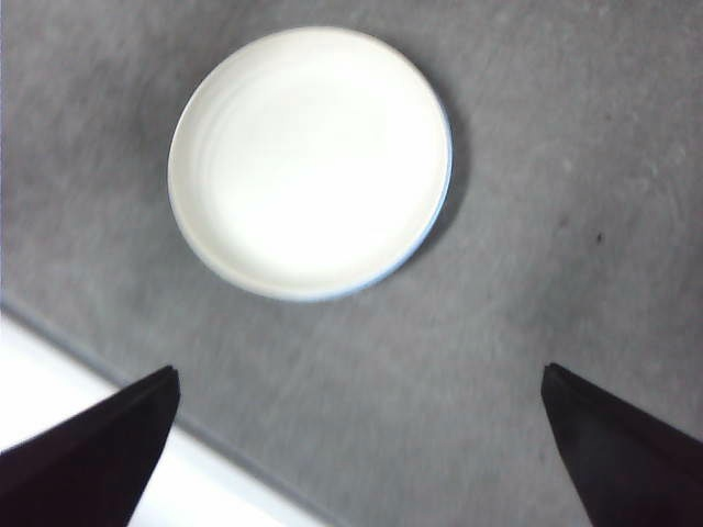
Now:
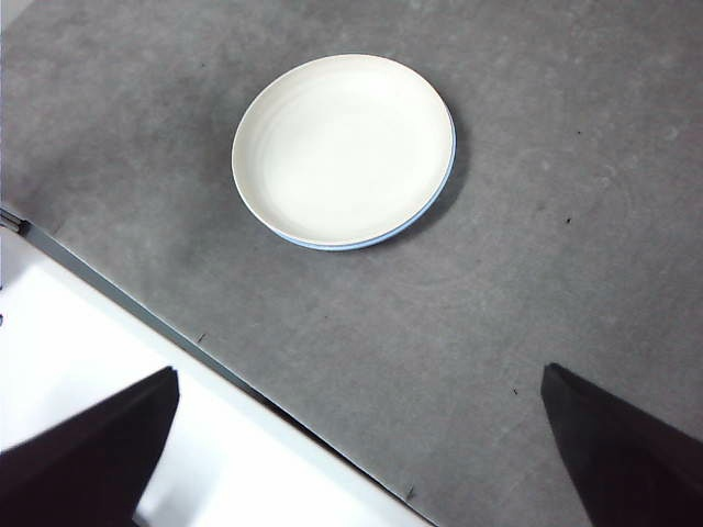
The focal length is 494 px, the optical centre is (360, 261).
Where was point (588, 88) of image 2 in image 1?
[617, 52]
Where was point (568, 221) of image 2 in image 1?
[599, 239]
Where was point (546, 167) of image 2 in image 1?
[568, 167]
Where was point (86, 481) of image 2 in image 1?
on the gripper
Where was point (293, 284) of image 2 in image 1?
[269, 332]
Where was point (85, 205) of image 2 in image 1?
[9, 240]
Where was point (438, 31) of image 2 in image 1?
out of view
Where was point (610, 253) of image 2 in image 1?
[651, 279]
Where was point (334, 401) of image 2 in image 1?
[331, 475]
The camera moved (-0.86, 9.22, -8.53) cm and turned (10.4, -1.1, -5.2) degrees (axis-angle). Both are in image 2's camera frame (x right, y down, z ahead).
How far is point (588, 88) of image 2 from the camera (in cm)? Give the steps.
In image 1: (617, 52)
Lens distortion: small
Without the rotation = (617, 52) rotated by (-10.4, 1.1, 5.2) degrees = (628, 172)
Parallax in y = 172 − 88 = 84 px
Pixels from centre = 172 − 261 = -89 px
Depth = (focal length × move down − pixels from centre × move ahead) / parallax = (494 × 9.22 − (-89) × (-8.53)) / 84 = (4554.68 − 759.17) / 84 = 3795.51 / 84 = 45.2 cm
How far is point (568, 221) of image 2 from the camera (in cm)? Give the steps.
In image 1: (599, 239)
Lens distortion: small
Without the rotation = (599, 239) rotated by (-10.4, 1.1, 5.2) degrees = (611, 352)
Parallax in y = 352 − 221 = 131 px
Pixels from centre = 352 − 261 = 91 px
Depth = (focal length × move down − pixels from centre × move ahead) / parallax = (494 × 9.22 − 91 × (-8.53)) / 131 = (4554.68 − (-776.23)) / 131 = 5330.91 / 131 = 40.7 cm
